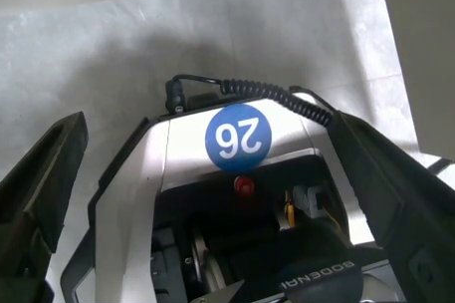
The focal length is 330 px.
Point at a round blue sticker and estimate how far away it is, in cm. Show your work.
Position in the image: (239, 129)
Endpoints: (205, 137), (271, 137)
Apparent size = 271 - 205 = 66 px
True size ≈ 9.7 cm
Distance from the camera = focal length · true size / apparent size = 330 · 9.7 / 66 = 48.5 cm
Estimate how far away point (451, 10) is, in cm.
51.0
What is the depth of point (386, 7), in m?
0.689
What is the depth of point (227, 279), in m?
0.353
